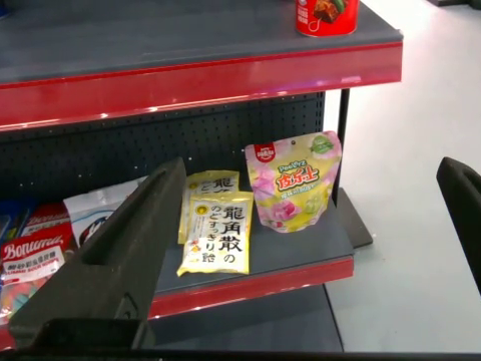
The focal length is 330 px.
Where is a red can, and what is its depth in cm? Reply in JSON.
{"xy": [327, 16], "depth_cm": 32.0}
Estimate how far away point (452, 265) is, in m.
1.18
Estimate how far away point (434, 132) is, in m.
1.73
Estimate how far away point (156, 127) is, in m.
0.70
